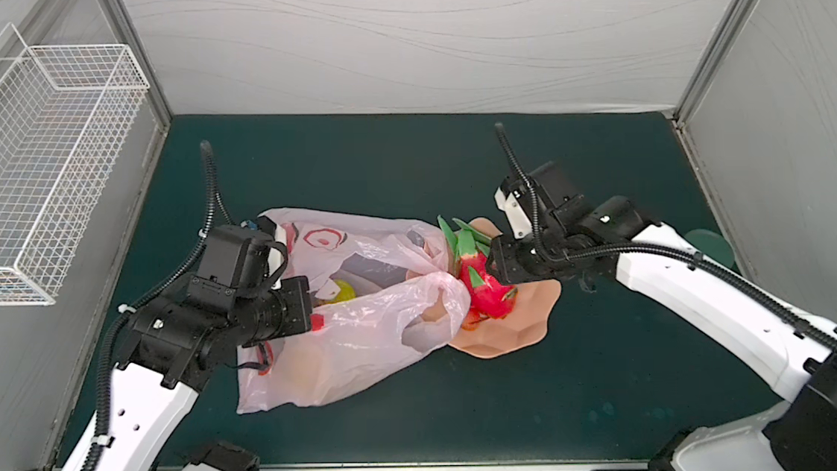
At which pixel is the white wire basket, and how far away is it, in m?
(30, 144), 0.759 m
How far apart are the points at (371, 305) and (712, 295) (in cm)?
39.5
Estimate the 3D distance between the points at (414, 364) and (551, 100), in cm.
72.0
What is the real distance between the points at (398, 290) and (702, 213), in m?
0.71
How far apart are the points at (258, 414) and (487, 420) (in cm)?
34.9
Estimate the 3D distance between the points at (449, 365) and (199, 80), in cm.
80.3
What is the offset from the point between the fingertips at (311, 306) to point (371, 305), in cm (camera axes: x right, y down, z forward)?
8.3, -0.9, -2.9
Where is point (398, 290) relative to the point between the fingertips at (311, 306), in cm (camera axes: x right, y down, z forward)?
11.8, -2.9, -2.8
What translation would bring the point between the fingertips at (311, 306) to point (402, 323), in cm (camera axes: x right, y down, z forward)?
12.4, 1.0, -4.1
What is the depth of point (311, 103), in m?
1.25
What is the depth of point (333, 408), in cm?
79.0
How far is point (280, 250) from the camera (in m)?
0.58
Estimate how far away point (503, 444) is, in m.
0.81
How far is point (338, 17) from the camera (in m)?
1.09
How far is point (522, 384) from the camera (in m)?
0.84
